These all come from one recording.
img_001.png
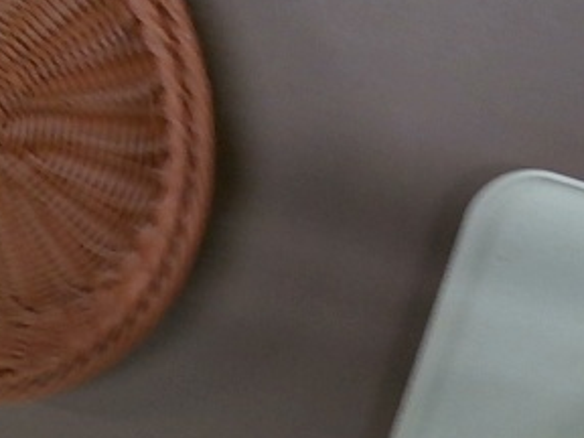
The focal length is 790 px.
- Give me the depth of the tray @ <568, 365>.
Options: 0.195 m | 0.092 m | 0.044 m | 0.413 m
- 0.413 m
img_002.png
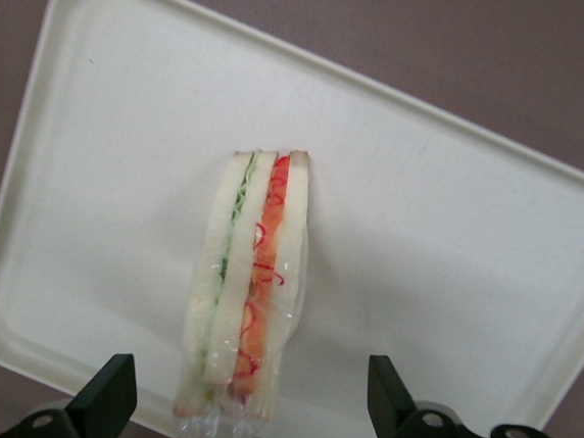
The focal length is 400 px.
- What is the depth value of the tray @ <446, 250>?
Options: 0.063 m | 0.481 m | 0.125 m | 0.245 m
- 0.245 m
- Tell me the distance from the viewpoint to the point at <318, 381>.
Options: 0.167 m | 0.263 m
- 0.263 m
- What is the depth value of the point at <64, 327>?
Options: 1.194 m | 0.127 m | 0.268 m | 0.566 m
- 0.268 m
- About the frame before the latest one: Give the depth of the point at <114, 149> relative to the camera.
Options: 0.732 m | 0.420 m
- 0.420 m
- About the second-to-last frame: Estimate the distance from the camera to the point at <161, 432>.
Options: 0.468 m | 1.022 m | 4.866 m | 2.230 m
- 0.468 m
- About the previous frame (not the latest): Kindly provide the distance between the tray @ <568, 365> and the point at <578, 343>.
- 0.014 m.
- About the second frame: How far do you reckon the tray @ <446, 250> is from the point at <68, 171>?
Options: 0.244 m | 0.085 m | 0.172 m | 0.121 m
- 0.244 m
